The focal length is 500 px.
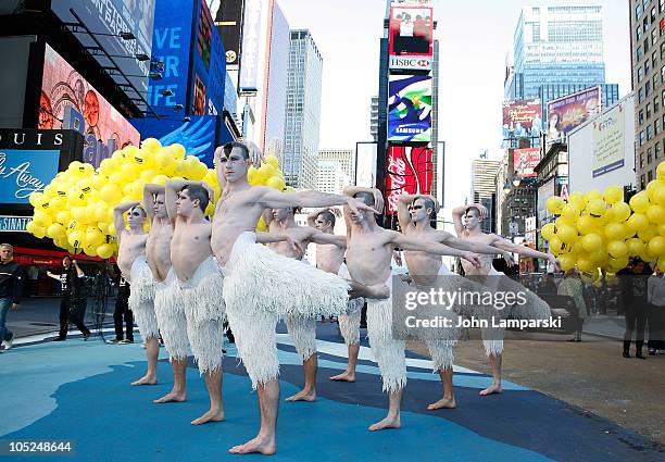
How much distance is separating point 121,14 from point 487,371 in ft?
70.6

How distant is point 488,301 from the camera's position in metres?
5.88

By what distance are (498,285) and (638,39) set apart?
60282 mm

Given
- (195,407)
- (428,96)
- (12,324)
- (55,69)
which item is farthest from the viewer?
(428,96)

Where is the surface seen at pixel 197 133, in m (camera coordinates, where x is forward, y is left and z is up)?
(32.59, 8.75, 6.33)

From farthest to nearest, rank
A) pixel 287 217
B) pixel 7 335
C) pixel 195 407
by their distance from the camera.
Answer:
pixel 7 335, pixel 287 217, pixel 195 407

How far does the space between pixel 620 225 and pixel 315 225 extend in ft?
14.6

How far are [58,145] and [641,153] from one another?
5345 centimetres

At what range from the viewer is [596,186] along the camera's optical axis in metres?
54.2

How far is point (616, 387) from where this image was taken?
21.1 ft

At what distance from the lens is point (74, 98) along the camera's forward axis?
17234 mm

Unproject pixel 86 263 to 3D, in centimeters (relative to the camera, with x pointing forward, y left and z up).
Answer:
(2503, 1223, -162)

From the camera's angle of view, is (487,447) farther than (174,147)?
No

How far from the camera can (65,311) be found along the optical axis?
930cm

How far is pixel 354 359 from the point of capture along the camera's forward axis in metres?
6.46

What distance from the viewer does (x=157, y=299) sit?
512 cm

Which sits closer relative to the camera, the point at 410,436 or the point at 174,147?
the point at 410,436

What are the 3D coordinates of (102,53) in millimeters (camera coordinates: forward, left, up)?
(20953, 9560, 7368)

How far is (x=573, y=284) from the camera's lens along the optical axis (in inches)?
516

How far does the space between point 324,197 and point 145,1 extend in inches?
1003

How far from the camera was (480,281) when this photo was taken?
19.5ft

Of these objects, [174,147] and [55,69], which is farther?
[55,69]

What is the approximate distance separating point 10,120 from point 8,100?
0.62 m
